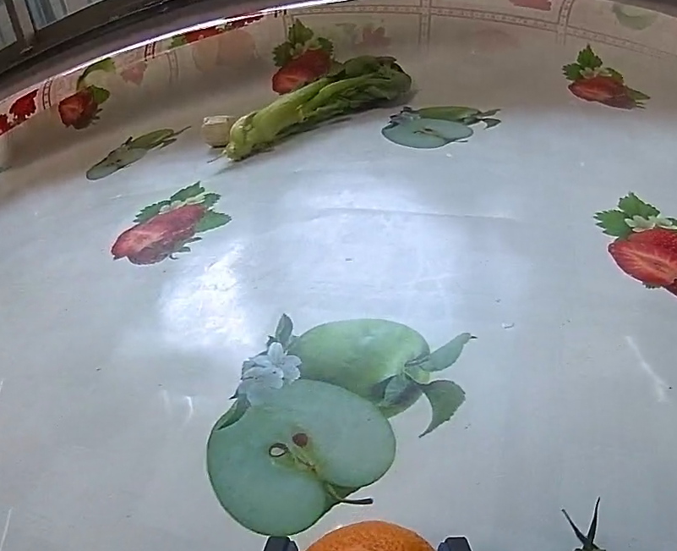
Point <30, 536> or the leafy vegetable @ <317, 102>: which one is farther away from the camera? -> the leafy vegetable @ <317, 102>
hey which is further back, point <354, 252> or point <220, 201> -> point <220, 201>
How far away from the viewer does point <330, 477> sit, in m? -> 0.144 meters
